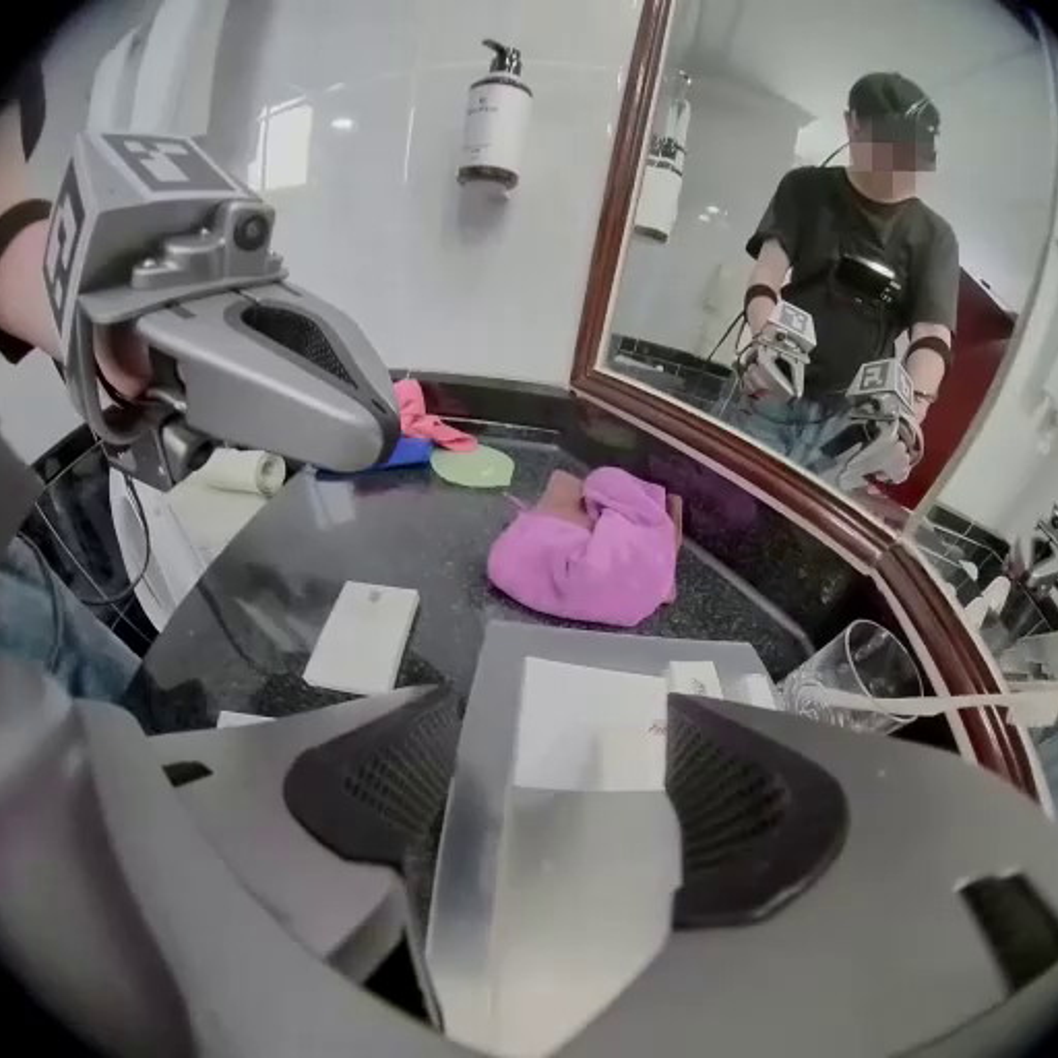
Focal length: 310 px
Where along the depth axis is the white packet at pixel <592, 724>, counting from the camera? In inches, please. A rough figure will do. 5in
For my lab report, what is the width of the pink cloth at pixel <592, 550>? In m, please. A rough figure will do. 0.15m
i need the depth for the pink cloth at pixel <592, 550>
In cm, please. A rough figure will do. 25cm
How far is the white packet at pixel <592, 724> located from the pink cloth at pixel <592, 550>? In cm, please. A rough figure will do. 13cm
